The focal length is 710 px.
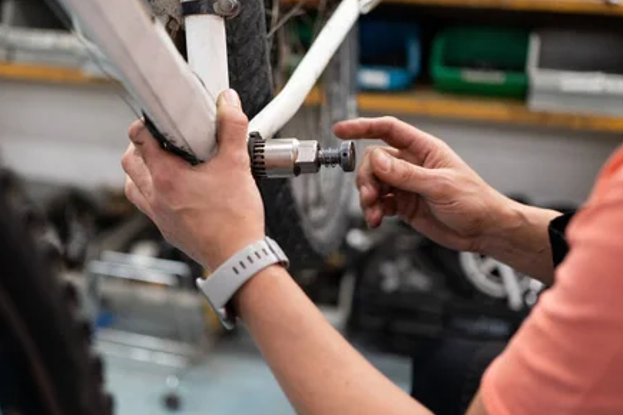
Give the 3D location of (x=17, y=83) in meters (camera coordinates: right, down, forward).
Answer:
(-0.93, -0.39, 2.20)

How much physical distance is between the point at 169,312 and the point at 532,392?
151 centimetres

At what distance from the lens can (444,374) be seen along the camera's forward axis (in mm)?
838

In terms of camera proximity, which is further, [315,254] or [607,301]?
[315,254]

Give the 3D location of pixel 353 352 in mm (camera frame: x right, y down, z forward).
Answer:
(29, 103, 504)

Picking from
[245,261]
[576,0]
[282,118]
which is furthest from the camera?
[576,0]

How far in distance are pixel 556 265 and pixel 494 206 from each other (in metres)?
0.09

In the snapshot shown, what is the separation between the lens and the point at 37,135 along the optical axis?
2255mm

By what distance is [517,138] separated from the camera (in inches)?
73.9

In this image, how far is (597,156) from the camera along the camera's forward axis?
183cm

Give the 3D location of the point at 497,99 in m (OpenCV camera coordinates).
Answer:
(0.40, -0.23, 1.55)

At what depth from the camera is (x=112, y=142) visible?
7.20 feet

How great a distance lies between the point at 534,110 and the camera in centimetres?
148

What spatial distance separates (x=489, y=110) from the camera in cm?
150

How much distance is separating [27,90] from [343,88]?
1478 millimetres

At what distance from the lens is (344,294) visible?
175 centimetres

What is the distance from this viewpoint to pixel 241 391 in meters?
1.64

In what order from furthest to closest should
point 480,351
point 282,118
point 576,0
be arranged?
point 576,0 > point 480,351 > point 282,118

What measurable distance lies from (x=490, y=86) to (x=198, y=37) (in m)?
1.09

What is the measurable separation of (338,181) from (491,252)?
368 millimetres

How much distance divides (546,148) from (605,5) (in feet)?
1.88

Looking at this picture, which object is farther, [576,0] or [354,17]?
[576,0]

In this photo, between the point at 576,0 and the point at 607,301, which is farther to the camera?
the point at 576,0
